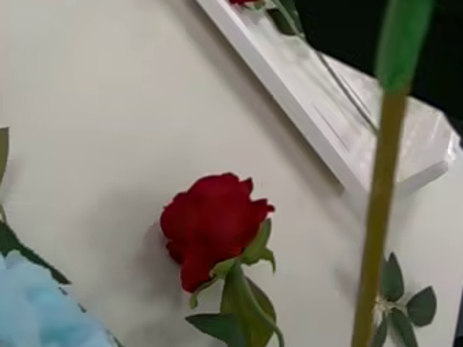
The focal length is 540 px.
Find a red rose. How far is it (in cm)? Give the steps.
Location: (209, 223)
Opposite edges: (171, 254), (252, 189)
Apparent span = sqrt((252 - 171)^2 + (254 - 189)^2) = 104 px
Actual span ≈ 7.5 cm
Distance from the camera = focal length * actual span / apparent span = 540 * 7.5 / 104 = 38.9 cm
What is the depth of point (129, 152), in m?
0.430
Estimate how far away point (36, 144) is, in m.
0.378
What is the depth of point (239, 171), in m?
0.505
